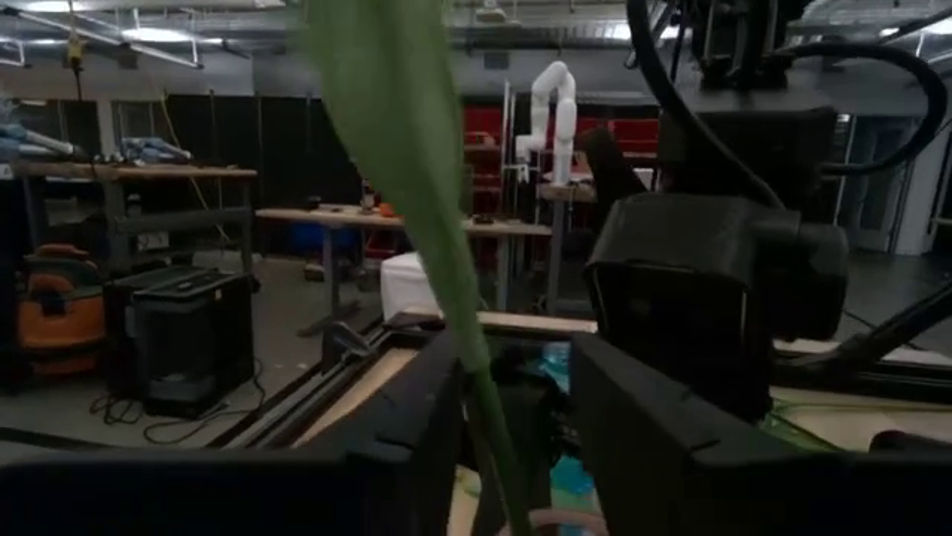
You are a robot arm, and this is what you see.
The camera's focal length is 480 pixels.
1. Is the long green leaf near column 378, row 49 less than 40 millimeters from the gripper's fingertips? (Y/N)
N.
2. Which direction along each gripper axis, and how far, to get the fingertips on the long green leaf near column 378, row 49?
Left: 30 millimeters, up: 64 millimeters, forward: 8 millimeters.
